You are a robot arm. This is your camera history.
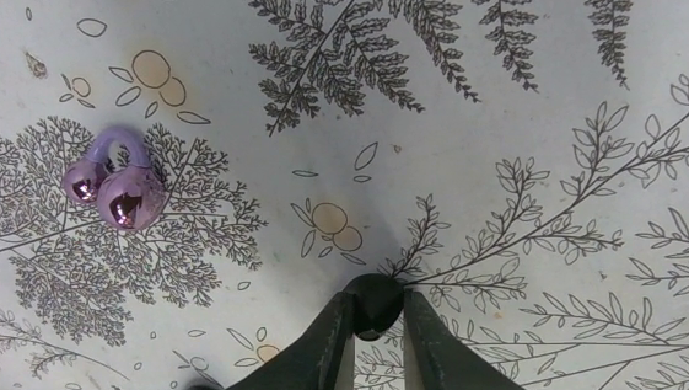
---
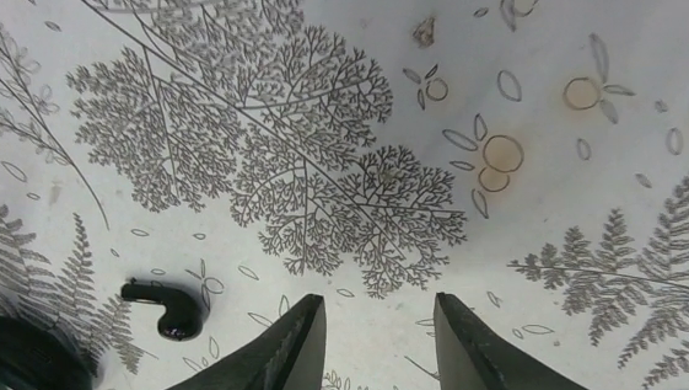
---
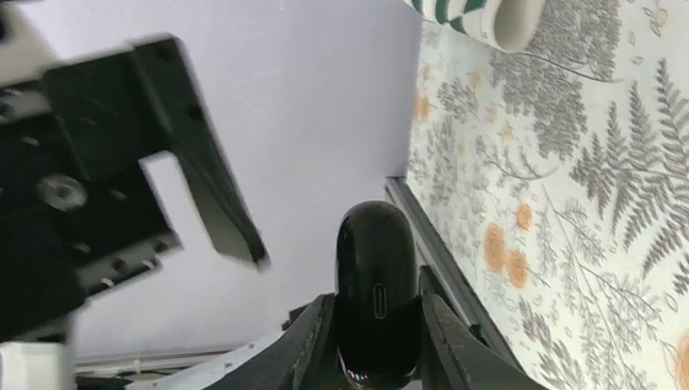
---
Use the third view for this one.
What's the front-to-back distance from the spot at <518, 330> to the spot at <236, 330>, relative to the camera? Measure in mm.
476 mm
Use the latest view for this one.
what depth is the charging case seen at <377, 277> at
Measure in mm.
132 mm
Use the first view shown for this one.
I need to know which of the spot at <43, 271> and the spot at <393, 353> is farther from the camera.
the spot at <43, 271>
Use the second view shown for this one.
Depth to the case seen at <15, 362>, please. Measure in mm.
196 mm
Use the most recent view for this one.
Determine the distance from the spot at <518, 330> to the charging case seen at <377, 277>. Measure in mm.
280 mm
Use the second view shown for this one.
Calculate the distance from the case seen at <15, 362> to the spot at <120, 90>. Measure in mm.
113 mm
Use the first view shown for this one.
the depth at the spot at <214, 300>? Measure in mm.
175 mm
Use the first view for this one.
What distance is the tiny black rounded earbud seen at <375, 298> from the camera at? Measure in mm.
146 mm
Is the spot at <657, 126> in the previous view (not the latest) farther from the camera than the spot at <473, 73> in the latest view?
no
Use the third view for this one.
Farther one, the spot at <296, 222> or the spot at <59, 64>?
the spot at <296, 222>
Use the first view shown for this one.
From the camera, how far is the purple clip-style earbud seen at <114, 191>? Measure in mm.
147 mm
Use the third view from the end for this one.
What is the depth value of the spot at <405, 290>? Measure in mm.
146 mm
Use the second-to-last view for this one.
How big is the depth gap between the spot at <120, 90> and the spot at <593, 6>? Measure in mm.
37 mm
